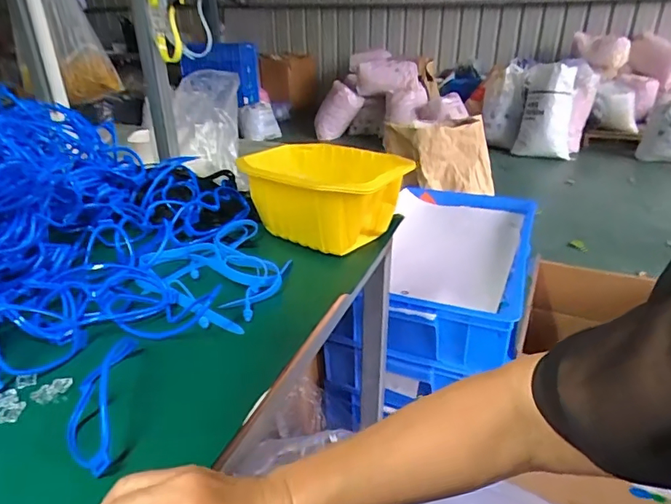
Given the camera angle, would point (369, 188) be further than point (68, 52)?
No

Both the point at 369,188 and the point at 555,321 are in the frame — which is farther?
the point at 555,321

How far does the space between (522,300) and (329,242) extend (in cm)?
46.5

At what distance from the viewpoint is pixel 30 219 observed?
62.3 centimetres

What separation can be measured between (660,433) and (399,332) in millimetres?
695

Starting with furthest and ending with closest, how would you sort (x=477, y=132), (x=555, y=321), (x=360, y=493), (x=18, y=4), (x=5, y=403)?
(x=477, y=132) > (x=555, y=321) > (x=18, y=4) > (x=5, y=403) > (x=360, y=493)

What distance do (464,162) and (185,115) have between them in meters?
1.053

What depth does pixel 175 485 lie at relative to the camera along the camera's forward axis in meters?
0.288

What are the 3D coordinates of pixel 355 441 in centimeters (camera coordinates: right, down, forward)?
(1.4, 13.7, 34.0)

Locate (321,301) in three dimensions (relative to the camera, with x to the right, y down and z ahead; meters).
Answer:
(-0.021, 0.075, 0.707)

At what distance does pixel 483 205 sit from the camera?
139.2cm

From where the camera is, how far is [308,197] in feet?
1.978

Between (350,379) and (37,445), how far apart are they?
2.472 feet

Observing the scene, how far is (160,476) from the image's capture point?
302mm

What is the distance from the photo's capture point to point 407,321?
91.4 cm

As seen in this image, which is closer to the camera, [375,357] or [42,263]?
[42,263]

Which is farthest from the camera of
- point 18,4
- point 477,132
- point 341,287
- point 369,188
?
point 477,132

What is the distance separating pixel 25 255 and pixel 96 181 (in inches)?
6.63

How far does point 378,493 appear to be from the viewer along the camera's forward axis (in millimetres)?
325

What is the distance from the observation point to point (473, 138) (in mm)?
1659

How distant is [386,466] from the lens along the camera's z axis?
0.330m

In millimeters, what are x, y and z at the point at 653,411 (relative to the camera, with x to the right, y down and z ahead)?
(164, 82, 243)

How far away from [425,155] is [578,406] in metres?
1.388
